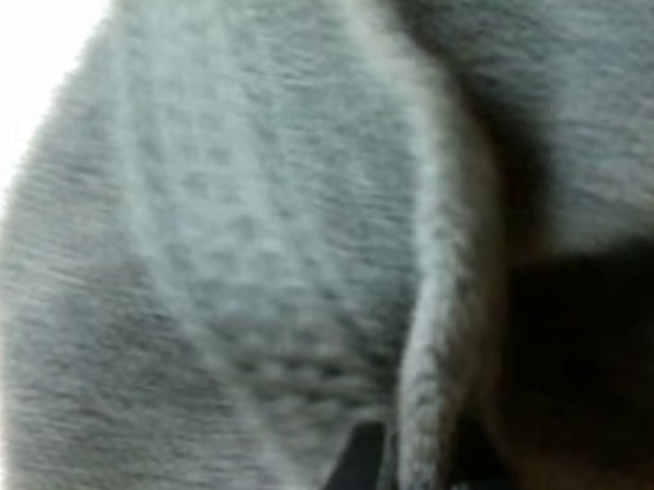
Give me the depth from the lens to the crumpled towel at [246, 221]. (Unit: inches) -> 5.7
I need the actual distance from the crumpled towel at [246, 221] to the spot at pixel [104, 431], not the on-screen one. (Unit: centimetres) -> 5.5
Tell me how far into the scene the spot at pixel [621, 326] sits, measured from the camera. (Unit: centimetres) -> 12.1
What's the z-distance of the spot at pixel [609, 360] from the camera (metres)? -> 0.122
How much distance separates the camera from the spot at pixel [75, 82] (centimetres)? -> 15.9
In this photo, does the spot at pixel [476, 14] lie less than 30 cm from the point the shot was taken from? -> yes
